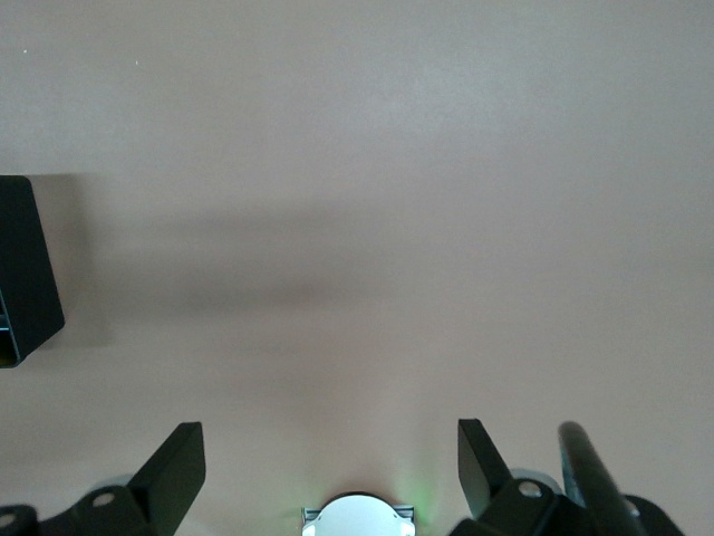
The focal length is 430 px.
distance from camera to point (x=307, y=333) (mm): 637
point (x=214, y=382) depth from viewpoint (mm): 664
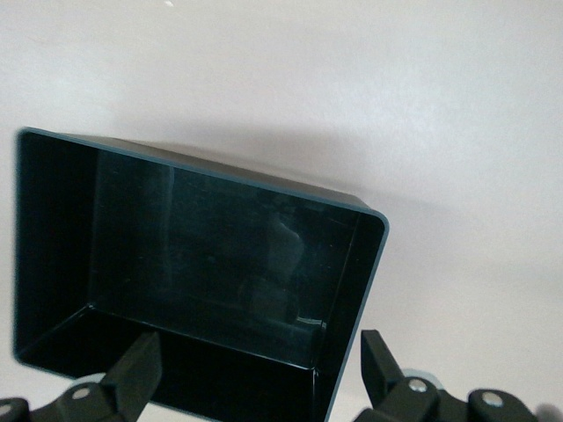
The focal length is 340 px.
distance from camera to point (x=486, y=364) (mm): 389
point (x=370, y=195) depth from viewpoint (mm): 363
